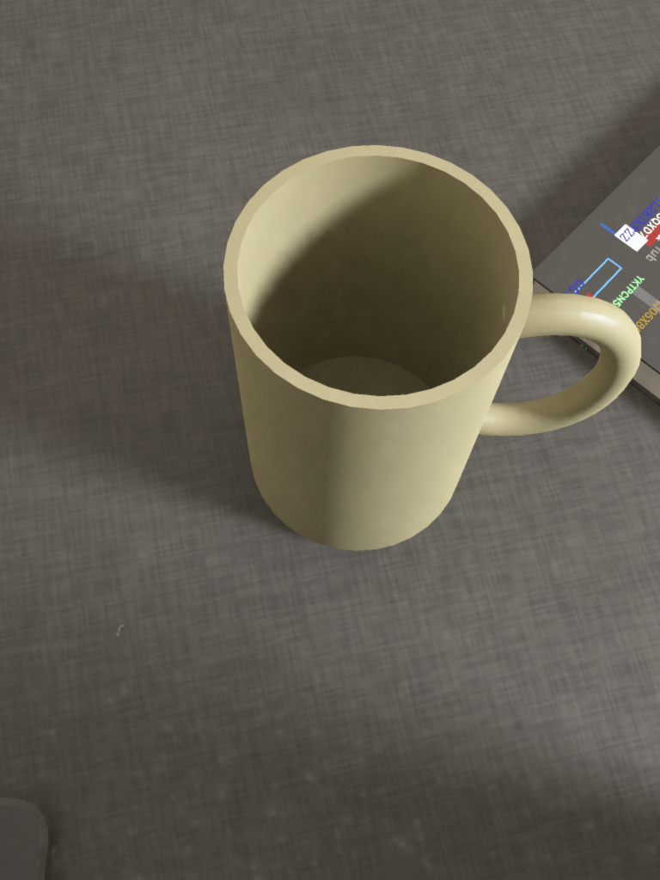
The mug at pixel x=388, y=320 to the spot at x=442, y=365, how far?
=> 2.1 centimetres
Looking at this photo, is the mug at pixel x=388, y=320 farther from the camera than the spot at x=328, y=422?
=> yes
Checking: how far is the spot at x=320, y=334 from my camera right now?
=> 29.0 centimetres
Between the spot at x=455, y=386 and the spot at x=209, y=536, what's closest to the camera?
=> the spot at x=455, y=386
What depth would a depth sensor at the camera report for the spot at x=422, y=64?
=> 36.3 centimetres
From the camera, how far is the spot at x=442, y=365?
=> 28.6 centimetres
